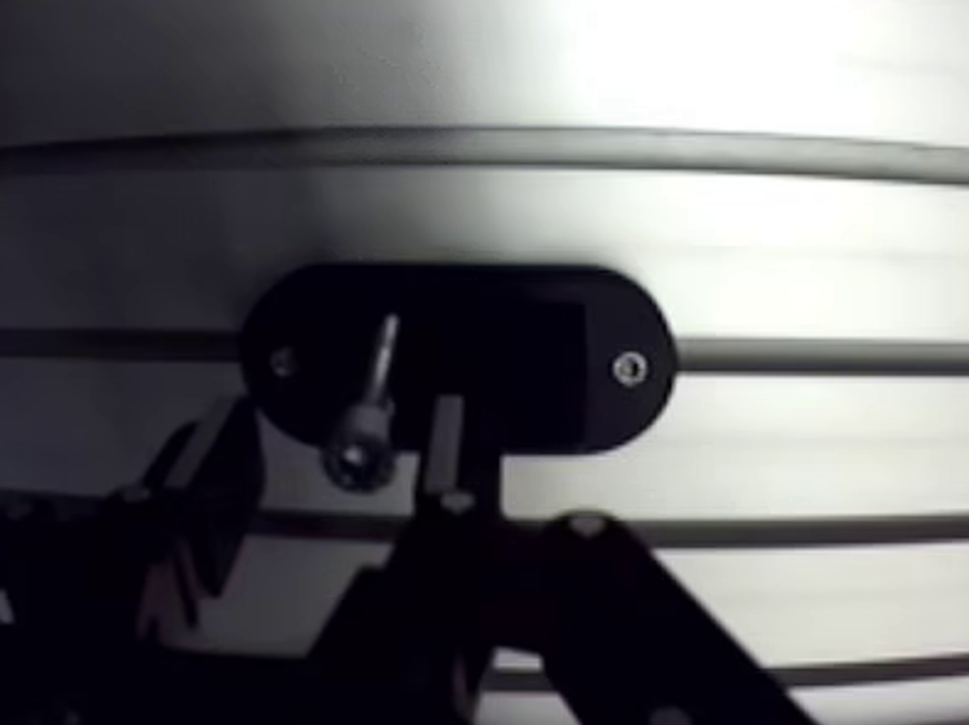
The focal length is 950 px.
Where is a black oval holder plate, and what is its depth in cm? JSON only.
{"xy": [515, 333], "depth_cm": 21.8}
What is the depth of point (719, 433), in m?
0.23
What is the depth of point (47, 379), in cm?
23.7
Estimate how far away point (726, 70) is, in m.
0.21
